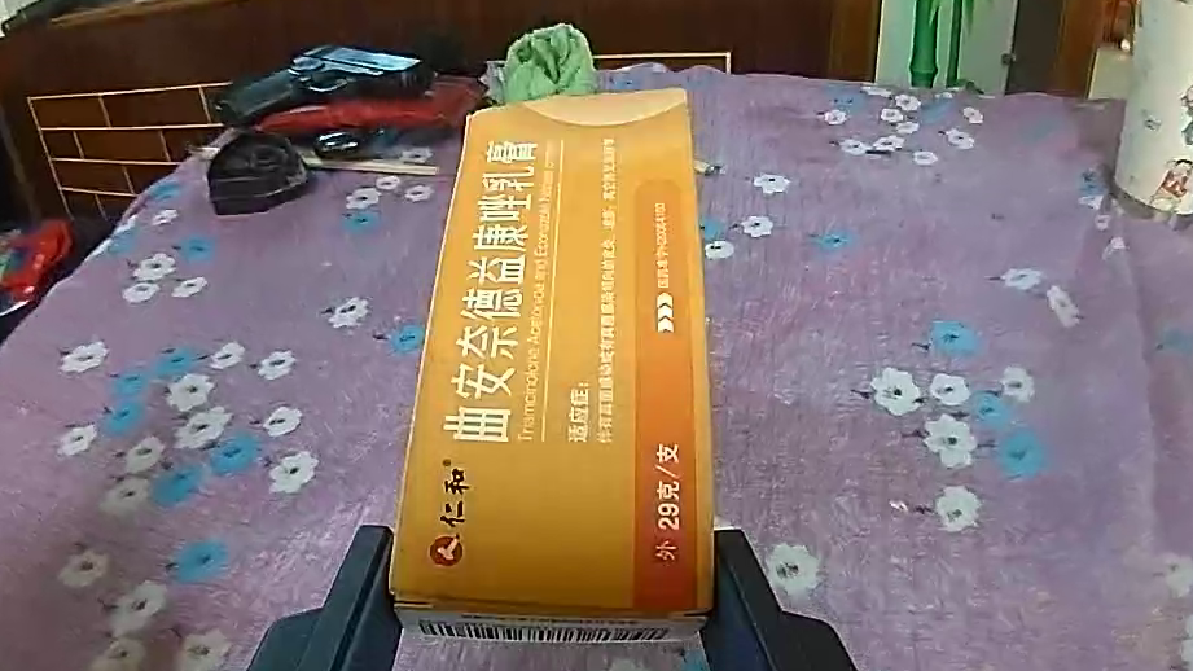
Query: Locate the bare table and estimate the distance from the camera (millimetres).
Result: Not in view.
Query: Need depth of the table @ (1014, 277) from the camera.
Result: 372 mm.
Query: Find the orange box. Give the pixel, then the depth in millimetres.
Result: (561, 355), 125 mm
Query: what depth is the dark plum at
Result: Not in the image.
